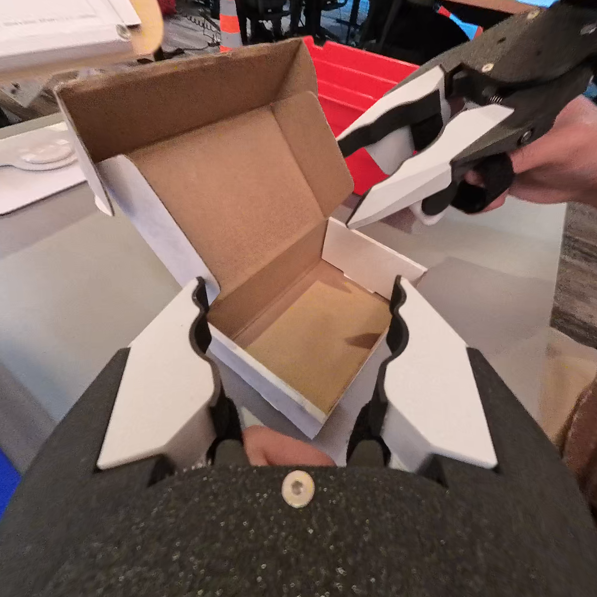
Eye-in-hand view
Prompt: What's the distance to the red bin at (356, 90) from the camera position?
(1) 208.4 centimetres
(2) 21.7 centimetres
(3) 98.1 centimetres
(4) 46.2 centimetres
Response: (4) 46.2 centimetres

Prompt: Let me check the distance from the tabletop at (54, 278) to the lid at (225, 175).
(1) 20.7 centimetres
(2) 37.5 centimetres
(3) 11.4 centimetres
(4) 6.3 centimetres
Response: (1) 20.7 centimetres

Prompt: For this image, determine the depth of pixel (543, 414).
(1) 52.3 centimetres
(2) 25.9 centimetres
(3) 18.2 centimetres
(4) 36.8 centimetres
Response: (2) 25.9 centimetres

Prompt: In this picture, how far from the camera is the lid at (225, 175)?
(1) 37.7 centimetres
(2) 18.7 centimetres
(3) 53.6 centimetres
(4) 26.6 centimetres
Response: (2) 18.7 centimetres

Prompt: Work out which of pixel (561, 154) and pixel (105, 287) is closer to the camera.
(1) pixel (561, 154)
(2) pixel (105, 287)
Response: (1) pixel (561, 154)

